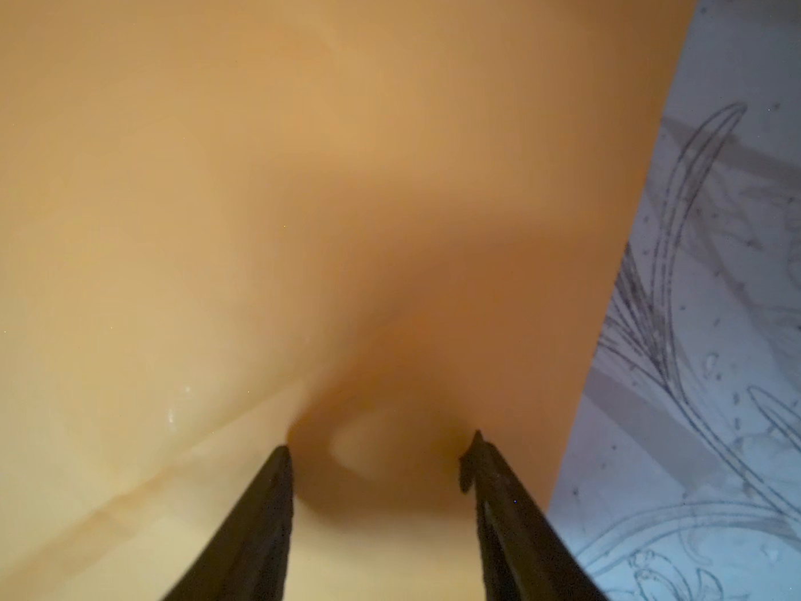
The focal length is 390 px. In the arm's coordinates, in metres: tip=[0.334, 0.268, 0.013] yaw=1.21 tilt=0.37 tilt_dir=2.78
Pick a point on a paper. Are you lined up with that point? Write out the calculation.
Paper: pixel (246, 164)
Spot straight below the gripper: (379, 467)
Error right in the image ≈ -0.028 m
Error up in the image ≈ 0.068 m
Image right, in the arm's axes = (cos(yaw), sin(yaw)) = (cos(1.21), sin(1.21)) = (0.353, 0.936)
Image up, in the arm's axes = (-sin(yaw), cos(yaw)) = (-0.936, 0.353)
Move = error right · image right + error up · image up = -0.028 · (0.353, 0.936) + 0.068 · (-0.936, 0.353) = (-0.074, -0.002) m
Target = tip + move = (0.334, 0.268) + (-0.074, -0.002) = (0.260, 0.266) m
Distance to move = √((-0.074)² + (-0.002)²) = 0.074 m
Lined up (within 0.02 m)? 0.074 ≥ 0.02, so no
